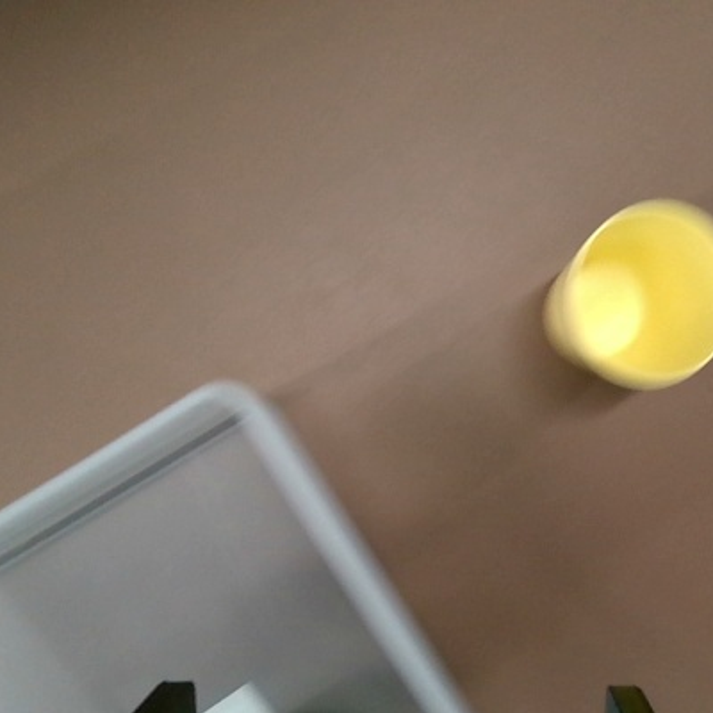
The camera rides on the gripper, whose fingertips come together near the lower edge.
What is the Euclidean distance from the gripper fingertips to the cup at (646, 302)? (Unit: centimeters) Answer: 27.1
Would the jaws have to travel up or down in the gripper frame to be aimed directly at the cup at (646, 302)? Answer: up
